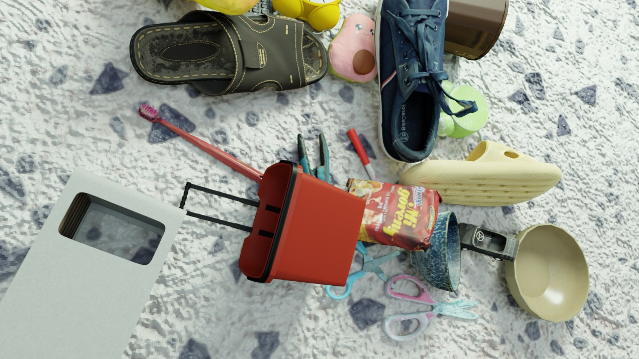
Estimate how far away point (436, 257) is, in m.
0.629
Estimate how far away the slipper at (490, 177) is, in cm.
70.8
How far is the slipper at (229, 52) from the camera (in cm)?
60.8
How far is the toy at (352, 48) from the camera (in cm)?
69.8
